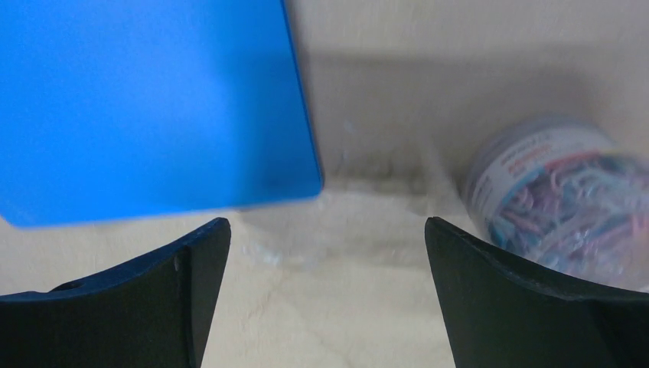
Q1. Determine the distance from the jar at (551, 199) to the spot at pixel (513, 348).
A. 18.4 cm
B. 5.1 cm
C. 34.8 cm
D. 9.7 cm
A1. B. 5.1 cm

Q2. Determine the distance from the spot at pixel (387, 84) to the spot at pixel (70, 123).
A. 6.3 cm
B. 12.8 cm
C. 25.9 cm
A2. B. 12.8 cm

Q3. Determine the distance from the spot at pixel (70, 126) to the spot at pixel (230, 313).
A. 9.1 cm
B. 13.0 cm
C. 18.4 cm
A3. B. 13.0 cm

